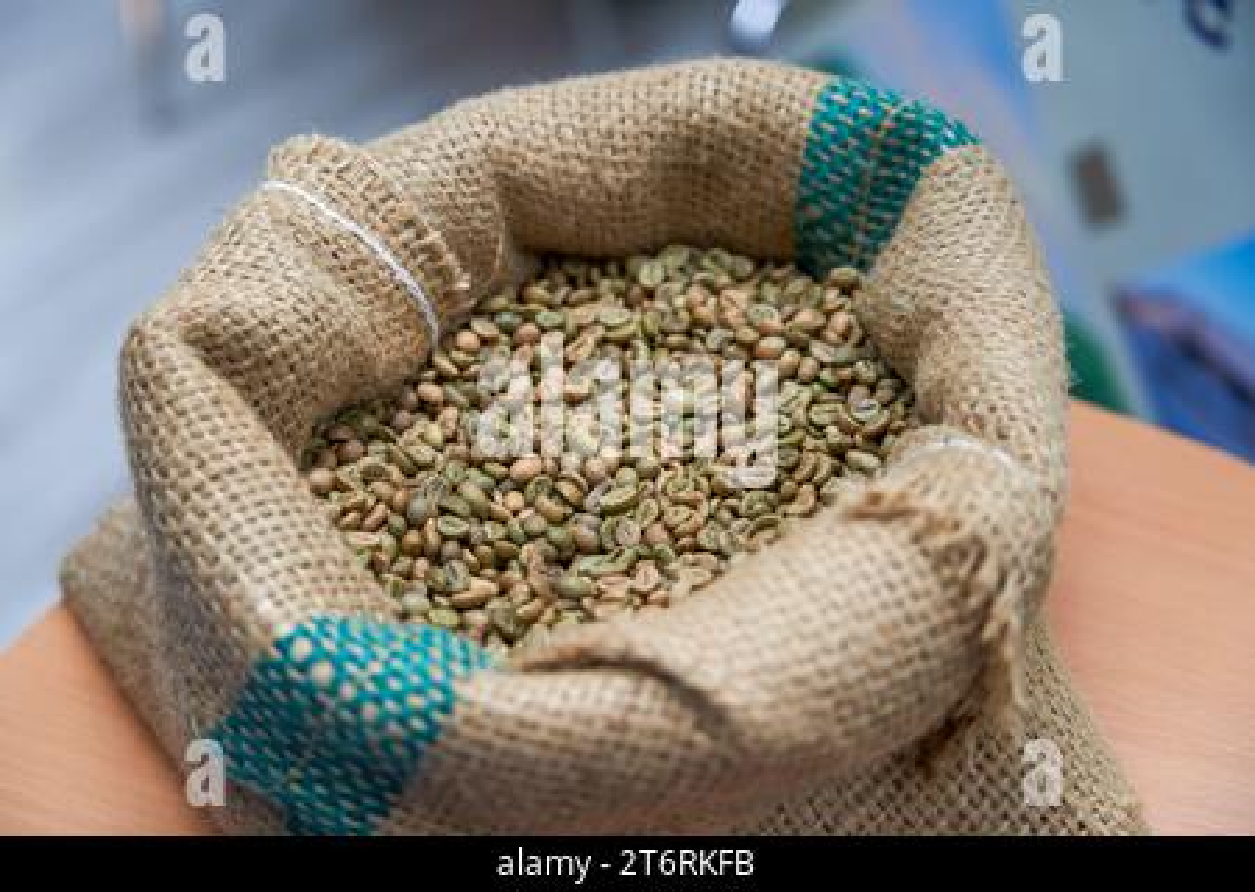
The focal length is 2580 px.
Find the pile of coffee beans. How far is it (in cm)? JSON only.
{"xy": [595, 480], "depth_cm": 70.0}
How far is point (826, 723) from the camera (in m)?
0.597
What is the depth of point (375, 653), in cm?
60.7
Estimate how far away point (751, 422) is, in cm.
70.7
